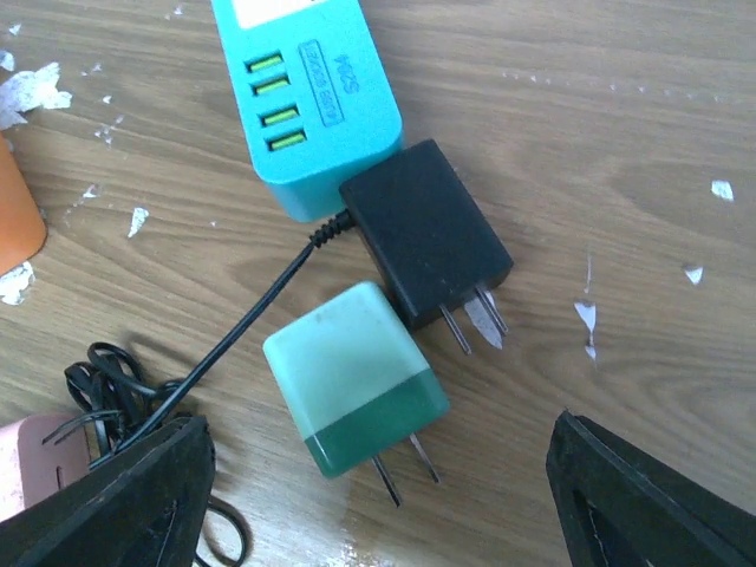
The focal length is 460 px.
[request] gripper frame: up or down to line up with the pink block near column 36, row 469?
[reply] down
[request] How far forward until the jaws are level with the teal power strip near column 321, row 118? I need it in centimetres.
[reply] 8.2 cm
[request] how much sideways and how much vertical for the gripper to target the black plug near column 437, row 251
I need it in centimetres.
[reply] right: 1.6 cm, then up: 2.2 cm
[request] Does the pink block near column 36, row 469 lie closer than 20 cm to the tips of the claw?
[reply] yes
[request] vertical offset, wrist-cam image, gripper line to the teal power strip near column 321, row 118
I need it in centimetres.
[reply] up: 5.5 cm
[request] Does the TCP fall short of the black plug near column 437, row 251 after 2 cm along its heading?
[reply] yes
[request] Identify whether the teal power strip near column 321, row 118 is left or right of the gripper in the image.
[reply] left
